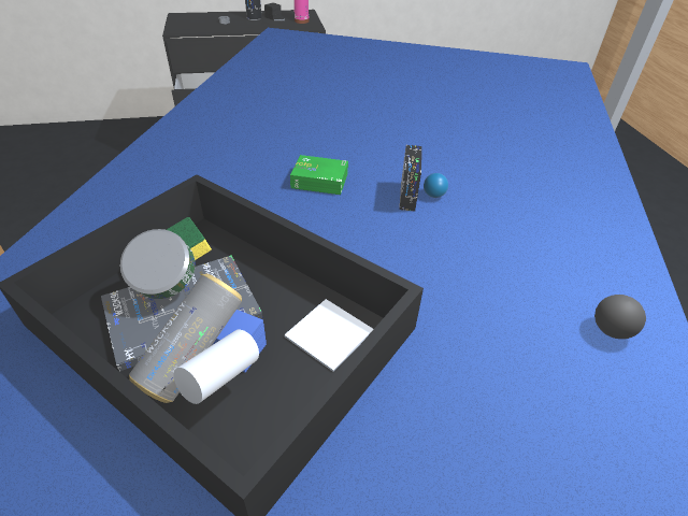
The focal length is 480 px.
From the look of it, the box seen at (319, 174) is 82.9 cm from the camera.
Between the cylinder seen at (215, 366) and the ball seen at (435, 185), the one that comes first in depth is the cylinder.
As the crow flies, point (221, 267) to the box seen at (319, 174) is 25.9 cm.
The segment joining the ball seen at (435, 185) and the cylinder seen at (215, 366) has a length of 50.0 cm.
The camera is separated from point (110, 324) by 58.9 cm.
Point (406, 169) is farther from the camera than point (549, 404) by 21.8 cm.
